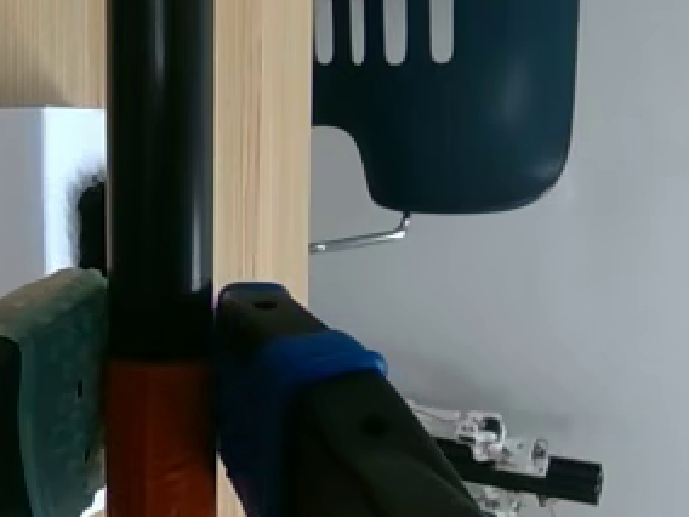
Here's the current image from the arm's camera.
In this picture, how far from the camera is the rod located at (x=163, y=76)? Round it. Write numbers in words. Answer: eleven centimetres
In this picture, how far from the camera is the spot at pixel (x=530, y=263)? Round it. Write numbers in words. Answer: one hundred eighty-nine centimetres
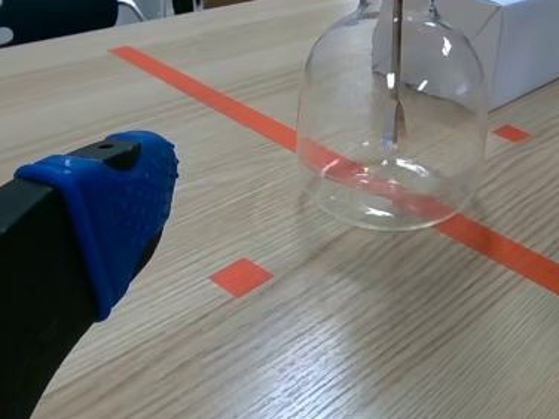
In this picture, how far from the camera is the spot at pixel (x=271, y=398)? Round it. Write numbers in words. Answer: twenty centimetres
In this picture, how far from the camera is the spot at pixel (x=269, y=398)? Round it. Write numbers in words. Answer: twenty centimetres
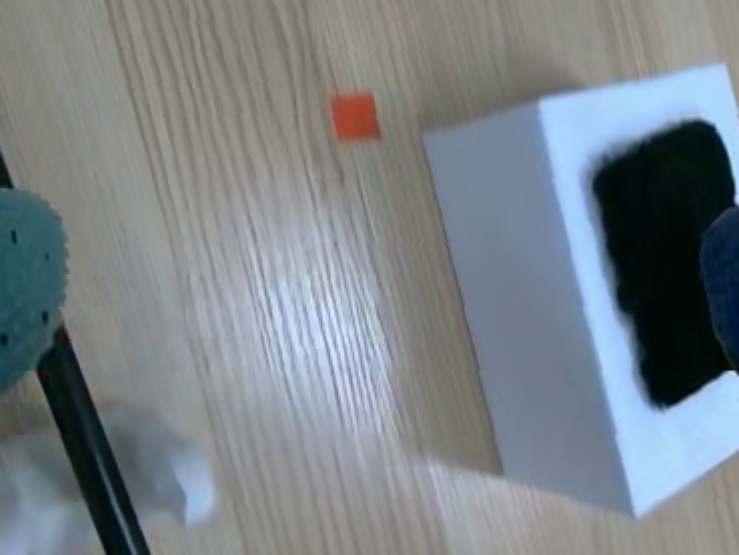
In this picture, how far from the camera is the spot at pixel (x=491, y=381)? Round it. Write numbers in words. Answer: thirty-four centimetres
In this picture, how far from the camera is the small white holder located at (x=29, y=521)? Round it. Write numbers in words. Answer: twenty-four centimetres
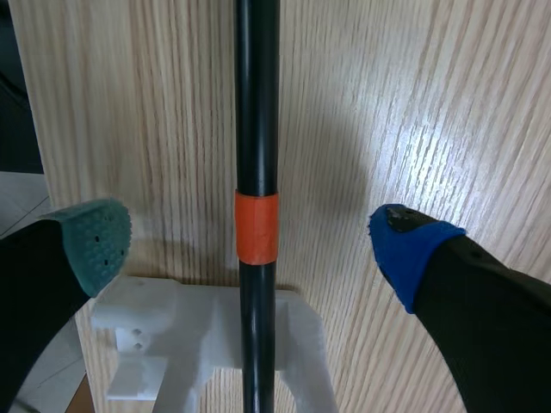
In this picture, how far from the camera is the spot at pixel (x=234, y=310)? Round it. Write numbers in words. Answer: thirteen centimetres
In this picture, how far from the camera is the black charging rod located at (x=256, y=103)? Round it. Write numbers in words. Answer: nine centimetres
